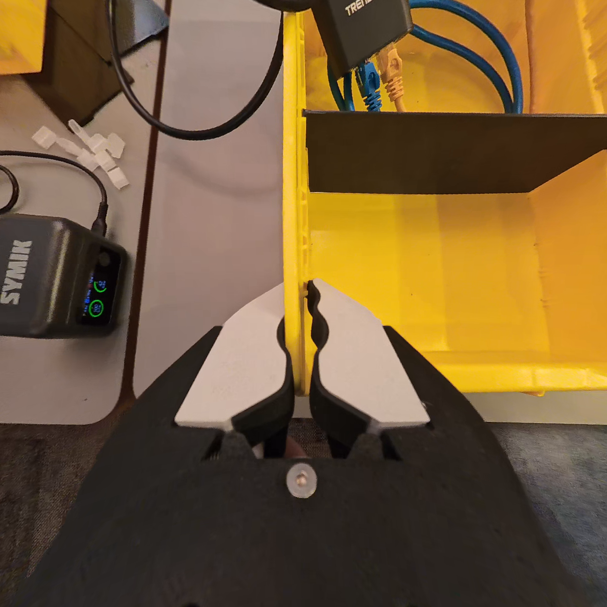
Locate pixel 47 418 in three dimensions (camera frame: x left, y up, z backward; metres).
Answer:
(0.196, -0.088, -0.195)

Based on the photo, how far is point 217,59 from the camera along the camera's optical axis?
0.743 ft

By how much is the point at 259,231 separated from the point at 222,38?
185 mm

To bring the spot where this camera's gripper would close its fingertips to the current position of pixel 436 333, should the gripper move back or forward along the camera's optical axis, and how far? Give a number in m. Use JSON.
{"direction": "forward", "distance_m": 0.048}

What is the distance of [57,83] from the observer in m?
0.229

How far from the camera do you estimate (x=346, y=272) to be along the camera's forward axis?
0.196 meters

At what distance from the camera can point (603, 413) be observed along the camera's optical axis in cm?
19.1

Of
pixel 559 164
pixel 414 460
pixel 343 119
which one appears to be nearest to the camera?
pixel 414 460

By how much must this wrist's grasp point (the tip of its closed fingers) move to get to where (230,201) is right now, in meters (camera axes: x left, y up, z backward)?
(0.060, 0.074, -0.068)

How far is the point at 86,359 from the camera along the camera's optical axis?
201mm

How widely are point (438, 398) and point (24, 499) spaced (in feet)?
4.371

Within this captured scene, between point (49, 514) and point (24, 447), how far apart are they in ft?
0.746

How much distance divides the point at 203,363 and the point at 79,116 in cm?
28.8

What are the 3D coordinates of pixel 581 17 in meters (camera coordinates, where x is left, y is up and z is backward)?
(-0.182, 0.188, -0.167)

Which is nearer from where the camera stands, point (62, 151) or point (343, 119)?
point (343, 119)

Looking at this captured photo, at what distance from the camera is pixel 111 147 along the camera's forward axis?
219 mm

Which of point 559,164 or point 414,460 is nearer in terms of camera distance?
point 414,460

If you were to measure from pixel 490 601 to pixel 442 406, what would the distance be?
3.5cm

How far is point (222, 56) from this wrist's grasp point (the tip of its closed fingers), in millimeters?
238

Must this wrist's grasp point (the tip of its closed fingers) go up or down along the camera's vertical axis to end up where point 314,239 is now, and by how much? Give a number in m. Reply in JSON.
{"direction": "up", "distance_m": 0.040}

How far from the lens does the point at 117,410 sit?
199mm

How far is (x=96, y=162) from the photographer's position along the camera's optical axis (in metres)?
0.219

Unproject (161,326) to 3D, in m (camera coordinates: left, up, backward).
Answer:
(0.109, -0.018, -0.196)

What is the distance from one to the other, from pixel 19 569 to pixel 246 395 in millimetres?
1350

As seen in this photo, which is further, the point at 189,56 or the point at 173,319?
the point at 189,56

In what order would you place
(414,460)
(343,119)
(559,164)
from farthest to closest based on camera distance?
(559,164)
(343,119)
(414,460)

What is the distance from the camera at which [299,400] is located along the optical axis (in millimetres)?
190
